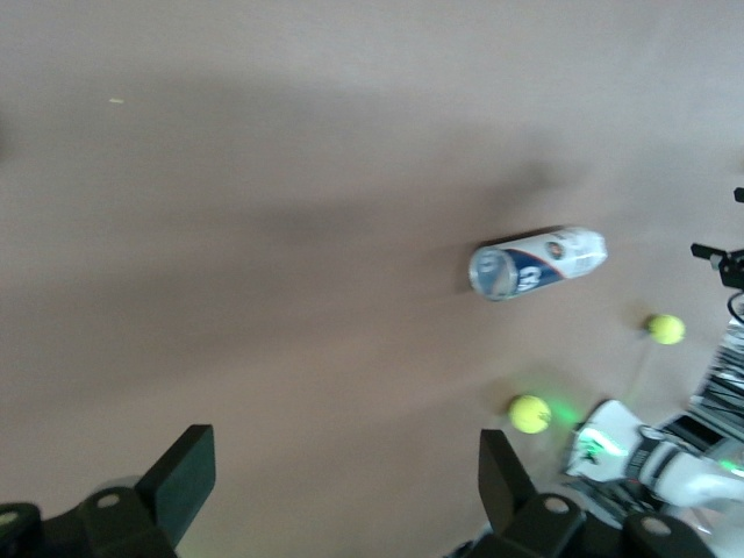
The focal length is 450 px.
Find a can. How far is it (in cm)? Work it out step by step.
Position in the image: (537, 260)
Opposite edges: (529, 232), (543, 288)
Size in the image = √((543 - 529)² + (288 - 232)²) = 58 px
True size ≈ 8.2 cm
Distance from the camera = focal length · true size / size in the image = 450 · 8.2 / 58 = 63.6 cm
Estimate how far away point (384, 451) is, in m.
0.687
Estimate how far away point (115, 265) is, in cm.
37.9
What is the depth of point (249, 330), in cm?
47.4
